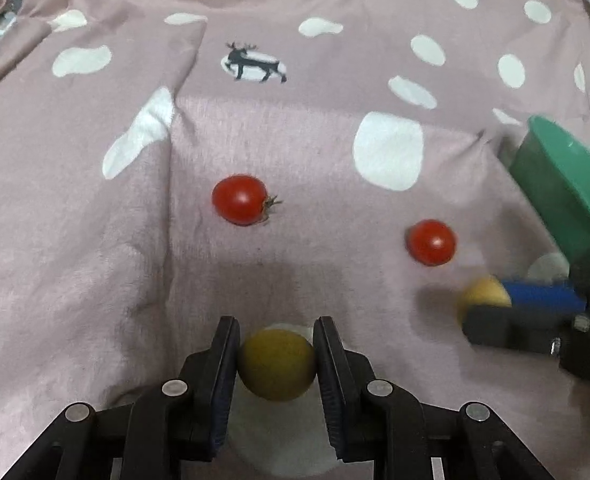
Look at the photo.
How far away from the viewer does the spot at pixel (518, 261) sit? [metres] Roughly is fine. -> approx. 0.20 metres
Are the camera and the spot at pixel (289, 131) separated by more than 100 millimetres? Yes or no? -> yes
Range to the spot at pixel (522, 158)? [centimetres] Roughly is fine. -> approx. 25 centimetres
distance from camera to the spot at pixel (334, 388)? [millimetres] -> approx. 81 millimetres
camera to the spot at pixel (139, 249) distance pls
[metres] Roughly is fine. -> approx. 0.12 metres
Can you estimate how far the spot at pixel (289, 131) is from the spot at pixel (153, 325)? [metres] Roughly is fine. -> approx. 0.16 metres
